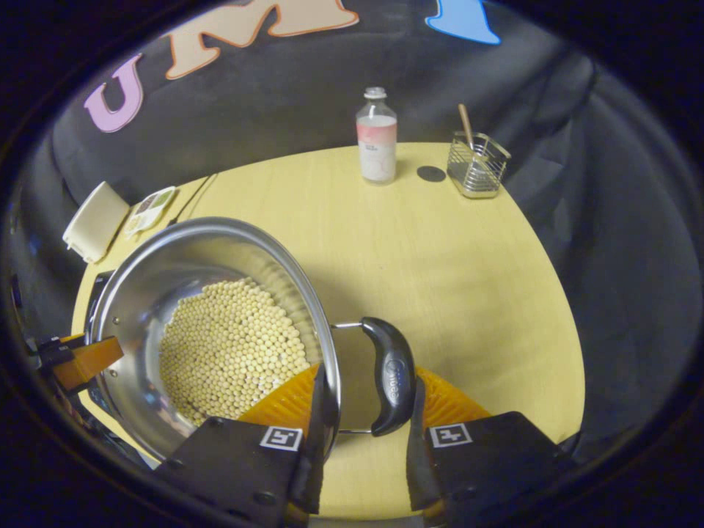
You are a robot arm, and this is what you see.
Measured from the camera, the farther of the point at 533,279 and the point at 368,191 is the point at 368,191.
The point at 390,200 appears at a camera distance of 38 centimeters.
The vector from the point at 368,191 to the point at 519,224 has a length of 27 centimeters.
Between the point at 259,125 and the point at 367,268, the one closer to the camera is the point at 367,268.
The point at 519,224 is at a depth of 33 centimeters.
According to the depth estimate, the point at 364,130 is 31 centimeters from the camera.
